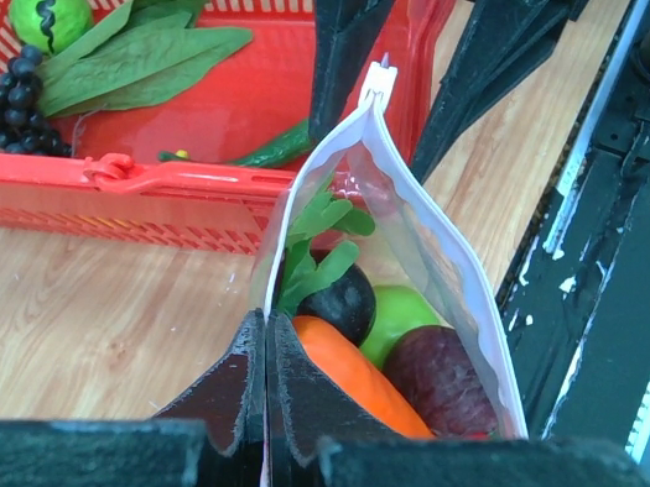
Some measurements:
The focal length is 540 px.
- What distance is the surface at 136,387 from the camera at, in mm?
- 457 millimeters.
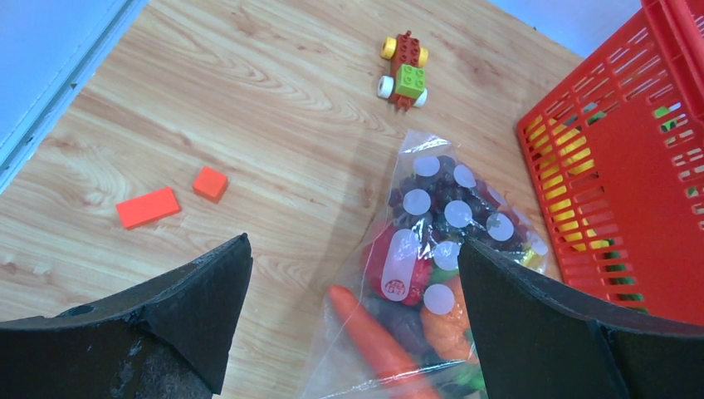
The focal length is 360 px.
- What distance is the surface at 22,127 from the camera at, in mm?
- 342 millimeters.
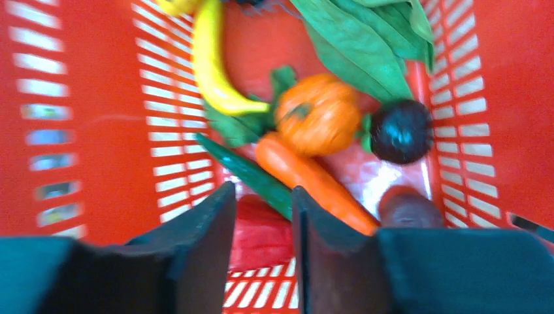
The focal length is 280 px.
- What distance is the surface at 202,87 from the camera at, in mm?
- 323 millimeters.
